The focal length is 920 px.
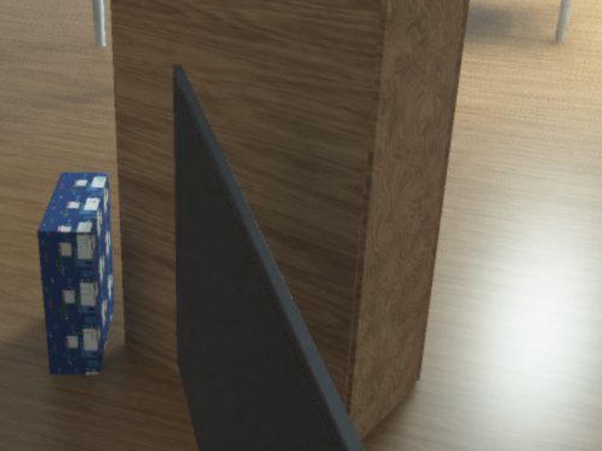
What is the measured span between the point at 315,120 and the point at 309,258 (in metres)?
0.156

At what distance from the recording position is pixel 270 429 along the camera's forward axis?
53.4 cm

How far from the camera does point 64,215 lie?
3.628 ft

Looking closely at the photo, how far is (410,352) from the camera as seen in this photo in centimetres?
113.6

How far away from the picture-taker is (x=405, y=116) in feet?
3.042

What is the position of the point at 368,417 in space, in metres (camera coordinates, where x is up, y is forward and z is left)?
(-0.225, 1.088, -0.079)

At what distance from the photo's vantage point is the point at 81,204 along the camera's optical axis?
113.5 centimetres

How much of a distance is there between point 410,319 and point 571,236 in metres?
0.585

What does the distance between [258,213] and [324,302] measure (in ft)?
0.393

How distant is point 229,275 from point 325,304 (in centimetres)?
37.7

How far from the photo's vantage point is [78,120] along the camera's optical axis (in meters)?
1.959

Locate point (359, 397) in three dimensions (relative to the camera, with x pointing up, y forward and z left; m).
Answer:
(-0.193, 1.045, -0.065)

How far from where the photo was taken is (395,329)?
1.075 metres

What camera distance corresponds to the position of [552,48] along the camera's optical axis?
2.591 metres

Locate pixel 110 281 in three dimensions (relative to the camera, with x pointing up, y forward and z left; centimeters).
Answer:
(-7.8, 127.2, 26.5)

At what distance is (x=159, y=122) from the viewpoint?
1.041 m
